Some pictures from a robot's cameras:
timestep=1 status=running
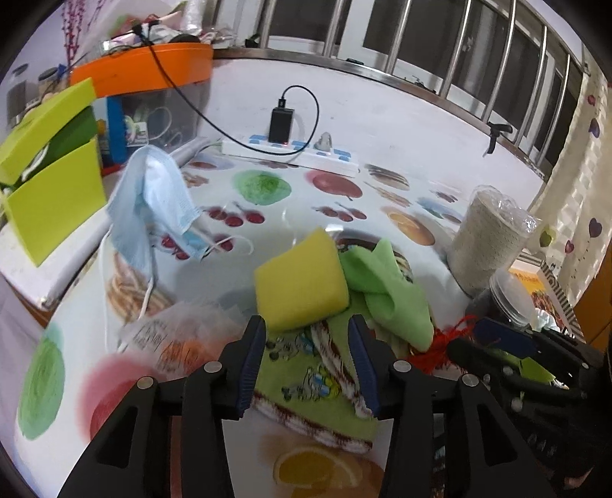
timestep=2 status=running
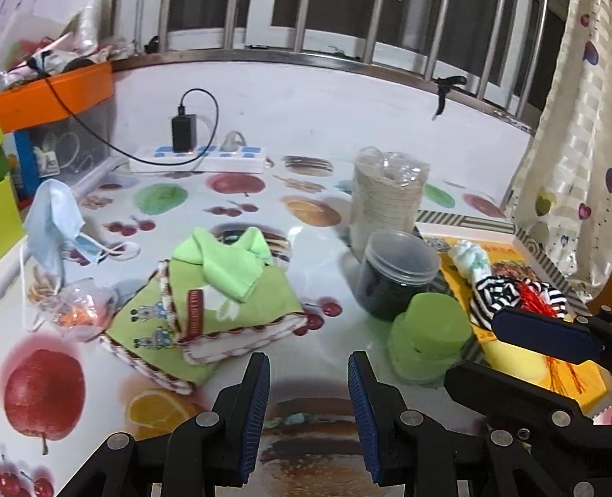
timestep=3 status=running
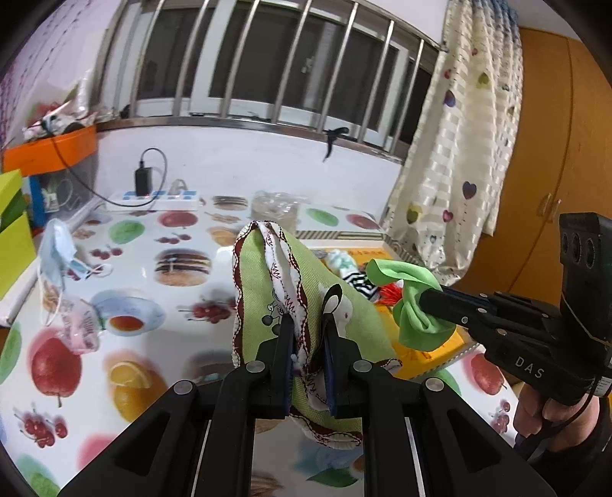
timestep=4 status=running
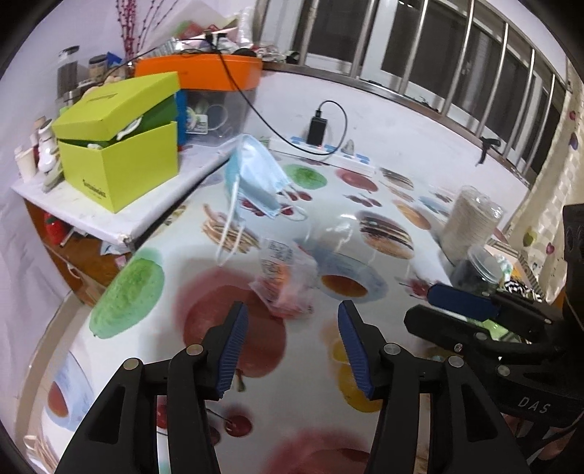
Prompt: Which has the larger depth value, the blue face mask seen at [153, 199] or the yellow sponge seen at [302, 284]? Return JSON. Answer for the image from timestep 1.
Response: {"value": "blue face mask"}

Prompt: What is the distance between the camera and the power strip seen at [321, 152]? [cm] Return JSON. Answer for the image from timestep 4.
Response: {"value_cm": 47.7}

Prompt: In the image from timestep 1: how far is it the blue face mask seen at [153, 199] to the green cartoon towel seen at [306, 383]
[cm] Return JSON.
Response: {"value_cm": 18.0}

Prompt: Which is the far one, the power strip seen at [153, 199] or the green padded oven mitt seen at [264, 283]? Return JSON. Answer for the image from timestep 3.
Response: {"value": "power strip"}

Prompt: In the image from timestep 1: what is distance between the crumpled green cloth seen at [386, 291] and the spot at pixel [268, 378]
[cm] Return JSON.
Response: {"value_cm": 9.1}

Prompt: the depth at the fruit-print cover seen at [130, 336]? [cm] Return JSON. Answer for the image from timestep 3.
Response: {"value_cm": 20.9}

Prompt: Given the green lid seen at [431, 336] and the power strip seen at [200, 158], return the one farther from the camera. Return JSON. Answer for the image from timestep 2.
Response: {"value": "power strip"}

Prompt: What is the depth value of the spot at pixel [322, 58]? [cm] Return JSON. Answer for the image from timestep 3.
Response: {"value_cm": 55.7}

